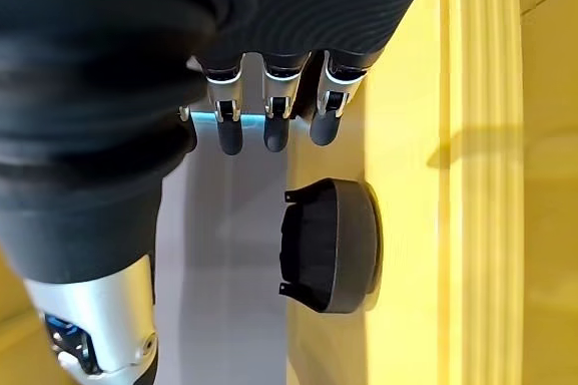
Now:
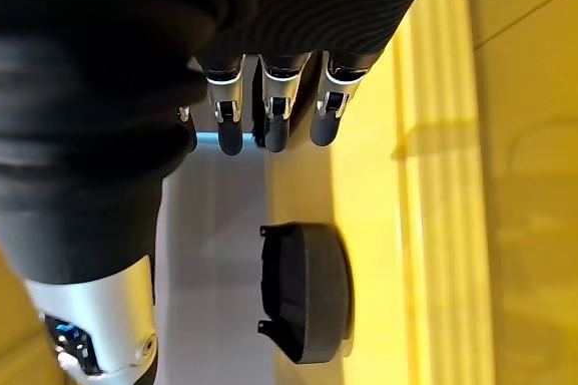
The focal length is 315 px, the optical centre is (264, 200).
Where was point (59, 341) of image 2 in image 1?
on the gripper
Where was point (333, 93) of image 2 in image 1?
on the gripper
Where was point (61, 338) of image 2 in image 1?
on the gripper
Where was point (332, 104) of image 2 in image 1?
on the gripper
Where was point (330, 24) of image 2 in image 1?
on the gripper
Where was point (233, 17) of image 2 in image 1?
on the gripper
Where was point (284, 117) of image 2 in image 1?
on the gripper
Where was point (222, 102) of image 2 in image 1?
on the gripper
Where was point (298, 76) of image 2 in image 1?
on the gripper
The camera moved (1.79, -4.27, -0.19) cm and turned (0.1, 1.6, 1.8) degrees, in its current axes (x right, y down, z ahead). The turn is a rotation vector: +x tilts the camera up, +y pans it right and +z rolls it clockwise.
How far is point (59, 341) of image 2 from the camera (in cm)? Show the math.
Match in image 1: it moves with the camera, so can't triangulate
Depth ≈ 7.1 cm
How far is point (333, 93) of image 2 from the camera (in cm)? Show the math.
Match in image 1: it moves with the camera, so can't triangulate
Depth ≈ 14.7 cm
